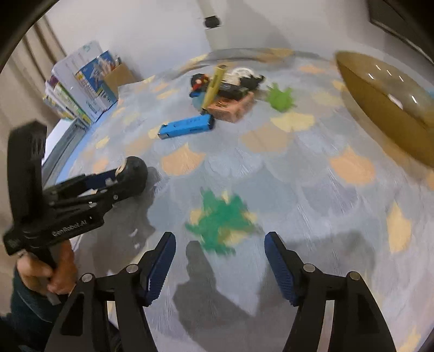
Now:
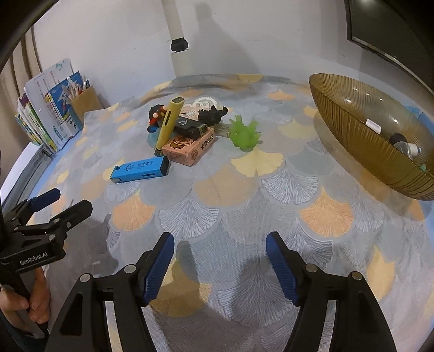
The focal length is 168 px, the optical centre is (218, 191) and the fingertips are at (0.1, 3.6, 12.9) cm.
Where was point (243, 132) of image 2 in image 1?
[280, 97]
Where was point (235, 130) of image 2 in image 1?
[273, 95]
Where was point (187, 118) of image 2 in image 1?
[229, 84]
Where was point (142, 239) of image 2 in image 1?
[192, 181]
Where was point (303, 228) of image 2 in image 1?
[332, 173]
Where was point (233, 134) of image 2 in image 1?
[271, 98]
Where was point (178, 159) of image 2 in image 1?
[224, 116]
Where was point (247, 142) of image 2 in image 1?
[284, 104]
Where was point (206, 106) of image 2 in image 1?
[244, 75]
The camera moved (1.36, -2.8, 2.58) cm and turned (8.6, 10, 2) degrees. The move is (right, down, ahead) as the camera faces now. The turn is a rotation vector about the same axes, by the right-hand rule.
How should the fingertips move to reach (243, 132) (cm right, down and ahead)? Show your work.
In image 1: (280, 97)
Lens distortion: too large to triangulate
Estimated depth ≈ 18.5 cm
Right of the camera ≈ 2.9 cm
Down from the camera ≈ -6.8 cm
Offset = (right, down, depth) - fingertips = (2.9, -6.8, 18.5) - (0.1, 3.6, 12.9) = (2.8, -10.4, 5.6) cm
Between the fingers? no
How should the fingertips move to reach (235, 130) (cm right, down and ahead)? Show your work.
In image 1: (273, 95)
Lens distortion: too large to triangulate
Estimated depth ≈ 19.0 cm
Right of the camera ≈ 2.0 cm
Down from the camera ≈ -7.3 cm
Offset = (right, down, depth) - fingertips = (2.0, -7.3, 19.0) - (0.1, 3.6, 12.9) = (1.9, -10.9, 6.1) cm
Between the fingers? no
